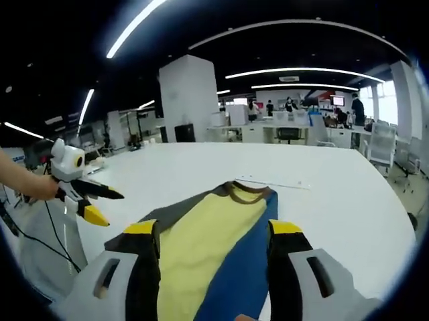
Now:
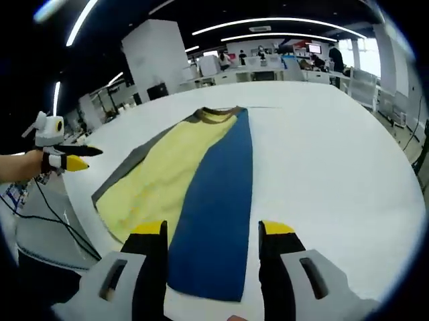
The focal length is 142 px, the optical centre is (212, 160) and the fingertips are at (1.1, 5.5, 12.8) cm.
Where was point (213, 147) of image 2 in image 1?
[241, 240]
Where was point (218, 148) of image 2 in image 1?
[246, 242]
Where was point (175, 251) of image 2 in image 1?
out of view
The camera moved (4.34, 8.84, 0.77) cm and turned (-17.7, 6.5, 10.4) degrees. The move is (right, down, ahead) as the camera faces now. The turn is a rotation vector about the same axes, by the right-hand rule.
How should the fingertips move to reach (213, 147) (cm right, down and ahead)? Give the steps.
Match in image 1: (241, 240)
Lens distortion: too large to triangulate
Depth by eye ~ 27.2 cm
Right of the camera = (x - centre x) * depth / focal length = (213 - 212) * 27.2 / 142 = 0.2 cm
Down from the camera = (y - centre y) * depth / focal length = (147 - 160) * 27.2 / 142 = -2.5 cm
From the fingertips = (right, down, depth) - fingertips = (0.2, -2.5, 27.2) - (1.1, 5.5, 12.8) = (-0.9, -8.0, 14.4) cm
Is that point where the fingertips would close? no
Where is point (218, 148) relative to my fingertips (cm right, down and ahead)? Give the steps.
Match in image 1: (246, 242)
Lens distortion: too large to triangulate
Depth by eye ~ 26.3 cm
Right of the camera ~ 1.0 cm
Down from the camera ~ -2.1 cm
From the fingertips = (right, down, depth) - fingertips = (1.0, -2.1, 26.3) - (1.1, 5.5, 12.8) = (-0.1, -7.6, 13.5) cm
Is that point where the fingertips would close? no
